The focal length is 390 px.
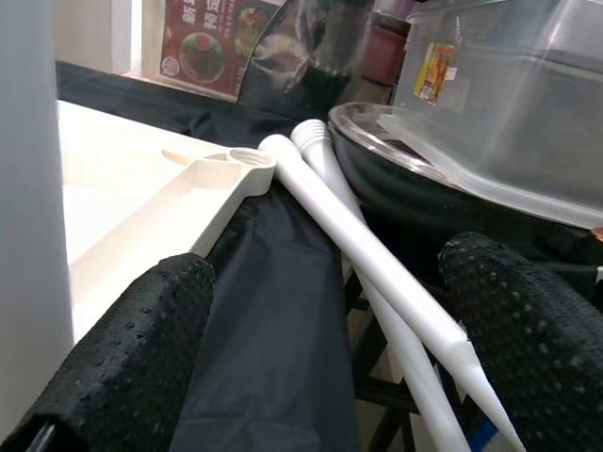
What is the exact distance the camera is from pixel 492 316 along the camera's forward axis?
0.08 meters

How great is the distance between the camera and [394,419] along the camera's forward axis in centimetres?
85.8

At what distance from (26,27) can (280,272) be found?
0.26 m

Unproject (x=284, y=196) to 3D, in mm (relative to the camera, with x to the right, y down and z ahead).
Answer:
(-25, -38, 439)

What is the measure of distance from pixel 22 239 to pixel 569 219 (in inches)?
14.41

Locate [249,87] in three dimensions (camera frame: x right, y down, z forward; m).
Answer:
(-0.115, -0.288, 0.765)

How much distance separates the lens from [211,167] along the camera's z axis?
1.286ft

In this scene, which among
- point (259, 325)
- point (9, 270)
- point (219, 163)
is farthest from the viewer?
point (219, 163)

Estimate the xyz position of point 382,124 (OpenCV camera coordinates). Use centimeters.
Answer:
(10.4, -14.3, 51.8)

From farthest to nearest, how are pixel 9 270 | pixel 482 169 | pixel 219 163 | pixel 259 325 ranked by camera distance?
pixel 219 163, pixel 482 169, pixel 259 325, pixel 9 270

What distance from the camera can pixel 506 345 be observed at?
0.250ft

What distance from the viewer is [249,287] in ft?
0.94

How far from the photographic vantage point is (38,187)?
0.08 metres

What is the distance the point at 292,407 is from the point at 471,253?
0.16m

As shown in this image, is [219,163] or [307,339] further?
[219,163]

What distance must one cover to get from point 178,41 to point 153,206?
1.991ft

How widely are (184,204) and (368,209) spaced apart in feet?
0.69

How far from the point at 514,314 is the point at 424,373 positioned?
0.29 m

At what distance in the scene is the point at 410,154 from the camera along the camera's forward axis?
0.37 m

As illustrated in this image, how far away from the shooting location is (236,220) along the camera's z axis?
0.37 meters

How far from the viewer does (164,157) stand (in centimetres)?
39.4

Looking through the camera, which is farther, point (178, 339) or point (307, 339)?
point (307, 339)

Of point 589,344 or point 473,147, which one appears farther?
point 473,147
